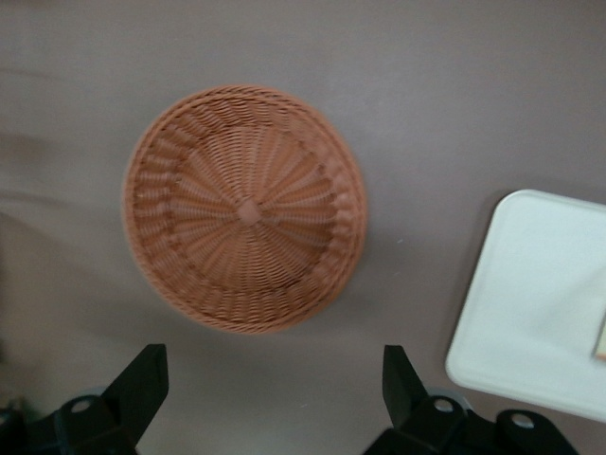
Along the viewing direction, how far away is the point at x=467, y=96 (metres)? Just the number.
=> 0.43
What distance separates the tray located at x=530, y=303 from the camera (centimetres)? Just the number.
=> 46
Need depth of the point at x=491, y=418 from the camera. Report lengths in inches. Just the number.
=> 20
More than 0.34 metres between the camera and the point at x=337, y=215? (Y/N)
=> Y
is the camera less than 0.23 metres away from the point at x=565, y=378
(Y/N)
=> N
